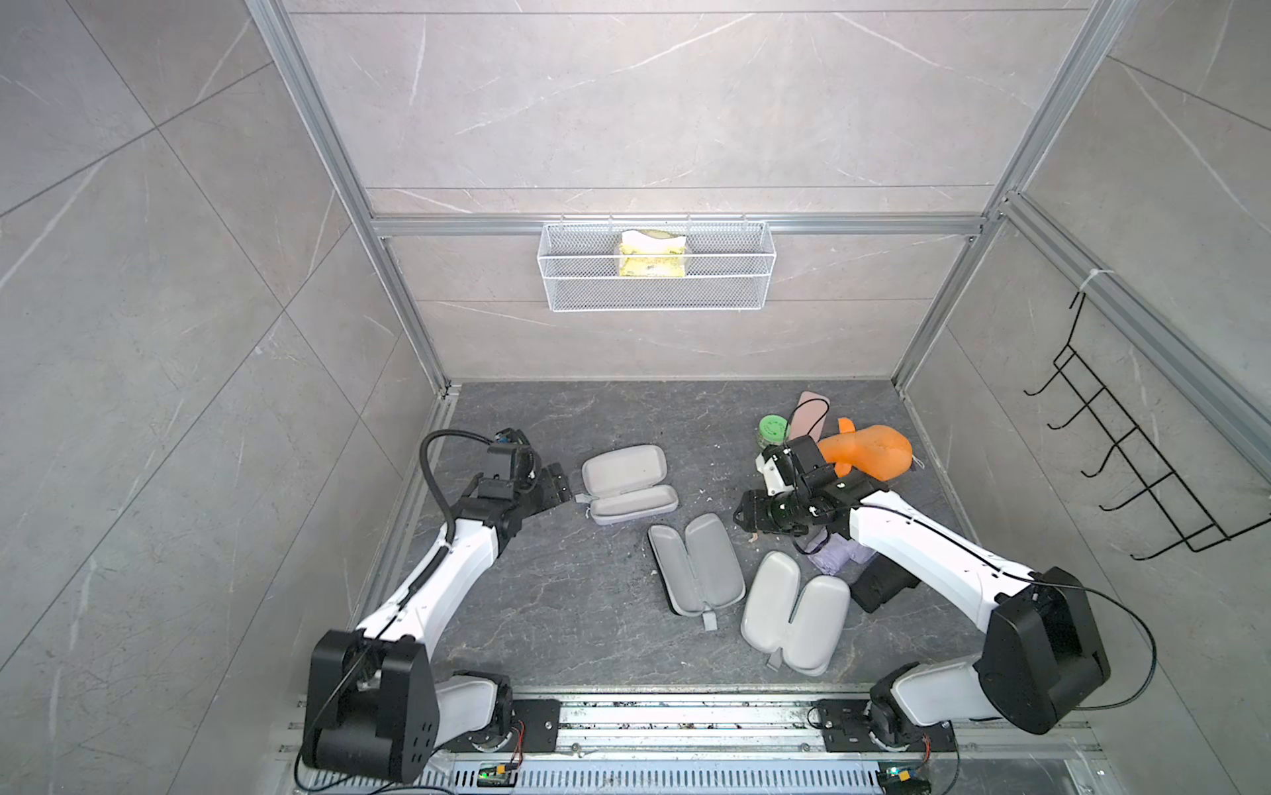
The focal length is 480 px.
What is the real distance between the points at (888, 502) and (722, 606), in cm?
38.8
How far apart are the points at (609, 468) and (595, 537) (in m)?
0.15
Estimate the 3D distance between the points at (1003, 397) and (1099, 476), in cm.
24.8
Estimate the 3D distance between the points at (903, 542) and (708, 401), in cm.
69.8
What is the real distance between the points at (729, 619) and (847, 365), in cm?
72.7
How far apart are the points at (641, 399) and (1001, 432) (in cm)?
75.6
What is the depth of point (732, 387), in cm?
122.2
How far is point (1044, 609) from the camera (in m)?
0.47
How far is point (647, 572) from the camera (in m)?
0.92
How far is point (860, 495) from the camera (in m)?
0.60
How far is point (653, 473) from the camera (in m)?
1.04
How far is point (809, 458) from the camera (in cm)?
67.8
